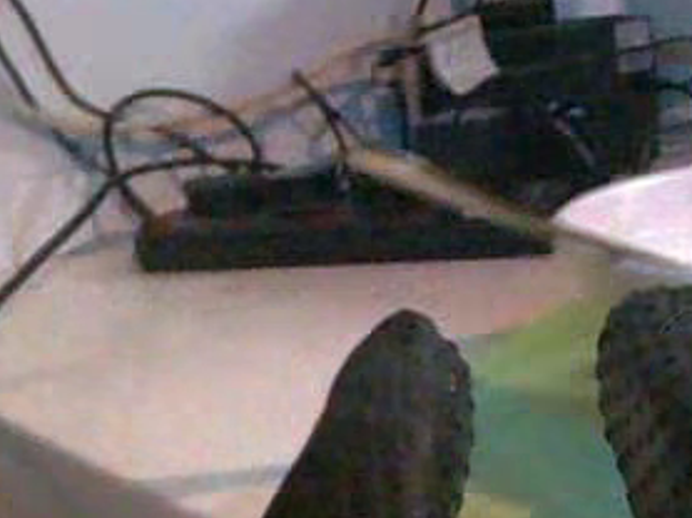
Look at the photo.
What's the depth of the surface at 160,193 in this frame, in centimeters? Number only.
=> 69.4
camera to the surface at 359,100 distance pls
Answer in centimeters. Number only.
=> 78.7
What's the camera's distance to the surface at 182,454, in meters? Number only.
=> 0.336
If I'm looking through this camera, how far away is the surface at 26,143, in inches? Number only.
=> 26.5
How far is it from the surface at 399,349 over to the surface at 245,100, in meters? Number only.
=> 0.691
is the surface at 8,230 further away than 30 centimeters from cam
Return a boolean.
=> true
